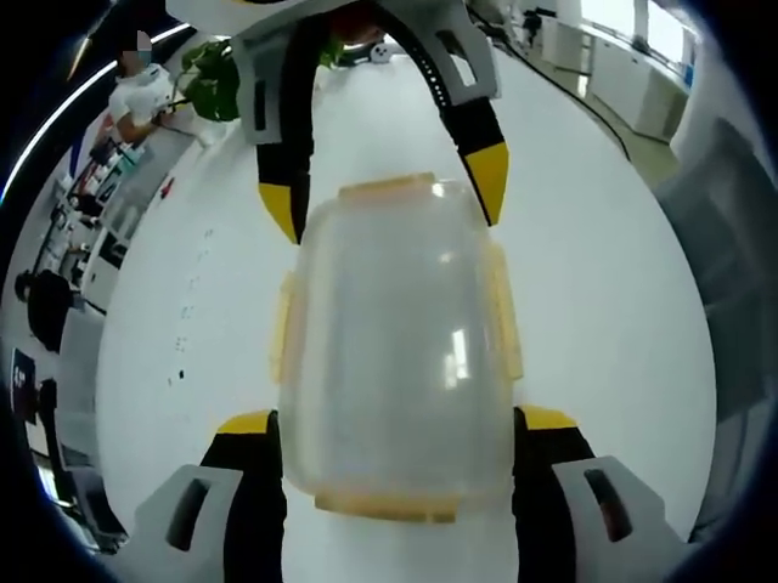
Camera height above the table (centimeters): 17.7
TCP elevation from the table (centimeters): 4.6
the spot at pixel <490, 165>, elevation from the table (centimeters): 9.8
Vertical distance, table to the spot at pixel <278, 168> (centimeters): 11.5
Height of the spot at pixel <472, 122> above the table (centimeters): 11.7
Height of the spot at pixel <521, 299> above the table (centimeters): 0.0
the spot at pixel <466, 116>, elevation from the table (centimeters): 12.0
